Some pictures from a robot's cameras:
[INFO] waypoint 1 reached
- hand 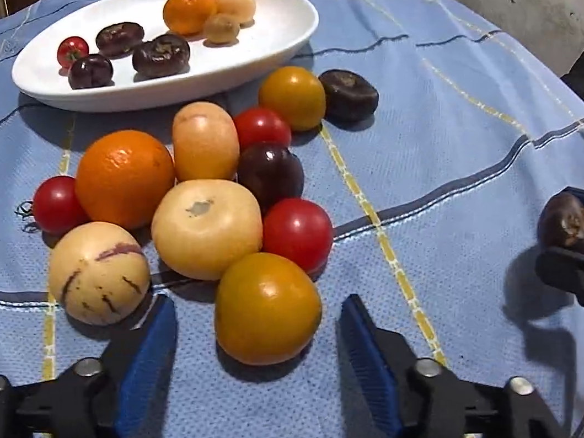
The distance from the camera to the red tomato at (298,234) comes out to 12.7 cm.
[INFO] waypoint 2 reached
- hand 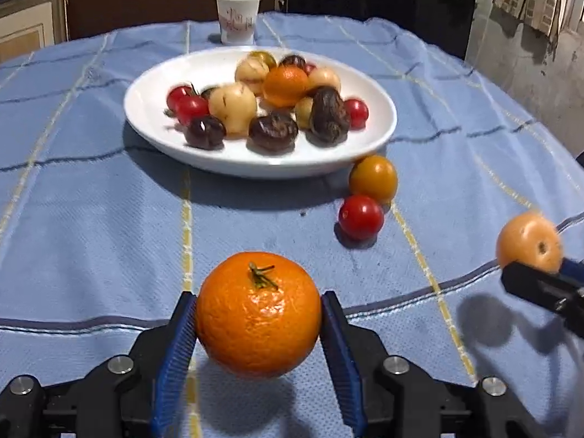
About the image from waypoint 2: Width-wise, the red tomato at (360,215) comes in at 3.0 cm.
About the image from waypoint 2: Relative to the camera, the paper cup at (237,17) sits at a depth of 45.8 cm.
